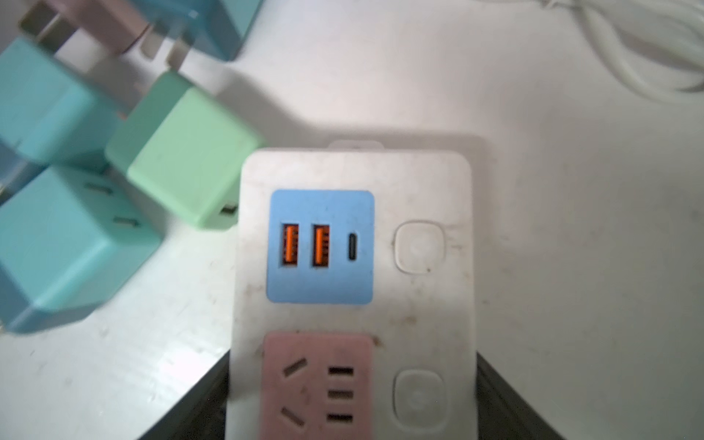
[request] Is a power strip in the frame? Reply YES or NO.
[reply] YES
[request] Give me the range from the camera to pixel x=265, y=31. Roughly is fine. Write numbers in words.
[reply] twelve centimetres
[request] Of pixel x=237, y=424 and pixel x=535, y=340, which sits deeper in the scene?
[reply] pixel x=535, y=340
